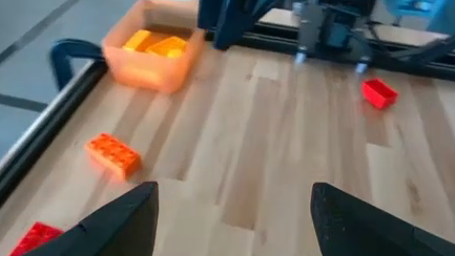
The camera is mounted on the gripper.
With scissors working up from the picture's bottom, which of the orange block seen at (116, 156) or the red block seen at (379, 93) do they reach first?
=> The orange block.
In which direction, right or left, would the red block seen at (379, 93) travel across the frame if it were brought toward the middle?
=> Left.
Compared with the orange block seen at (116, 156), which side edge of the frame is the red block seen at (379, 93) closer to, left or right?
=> Right.
